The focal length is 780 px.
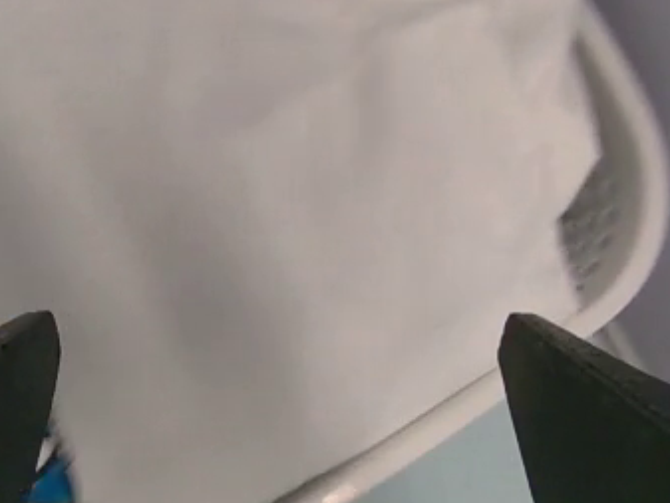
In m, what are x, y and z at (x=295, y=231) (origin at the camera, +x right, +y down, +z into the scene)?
(-0.013, -0.006, 0.251)

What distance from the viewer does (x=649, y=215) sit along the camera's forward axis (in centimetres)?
32.0

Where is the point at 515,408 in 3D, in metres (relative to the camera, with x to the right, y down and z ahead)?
(0.034, 0.029, 0.148)

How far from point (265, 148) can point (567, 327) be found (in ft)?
0.438

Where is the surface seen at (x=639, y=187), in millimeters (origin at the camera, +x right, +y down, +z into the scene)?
(124, -26, 326)

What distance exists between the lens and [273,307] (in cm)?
24.7

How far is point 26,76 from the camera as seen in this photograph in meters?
0.239

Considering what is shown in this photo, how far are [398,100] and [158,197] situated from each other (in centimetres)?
9.1

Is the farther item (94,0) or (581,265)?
(581,265)

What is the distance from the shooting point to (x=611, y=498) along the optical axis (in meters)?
0.105

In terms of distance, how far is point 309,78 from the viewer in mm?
264

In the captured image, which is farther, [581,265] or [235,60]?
[581,265]

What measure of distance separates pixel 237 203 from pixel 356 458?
0.323 feet

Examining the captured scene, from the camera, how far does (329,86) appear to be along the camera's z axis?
0.265 meters

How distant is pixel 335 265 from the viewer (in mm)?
254

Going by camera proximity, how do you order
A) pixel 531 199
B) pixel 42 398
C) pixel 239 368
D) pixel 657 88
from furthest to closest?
pixel 657 88
pixel 531 199
pixel 239 368
pixel 42 398

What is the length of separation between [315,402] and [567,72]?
0.163m

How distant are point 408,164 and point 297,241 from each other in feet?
0.161

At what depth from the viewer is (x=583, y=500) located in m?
0.115

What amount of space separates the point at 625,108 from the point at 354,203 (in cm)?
14.0

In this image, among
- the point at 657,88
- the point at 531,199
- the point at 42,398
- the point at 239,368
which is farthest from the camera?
the point at 657,88

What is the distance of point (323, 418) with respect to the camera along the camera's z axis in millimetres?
257

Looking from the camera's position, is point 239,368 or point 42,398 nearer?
point 42,398
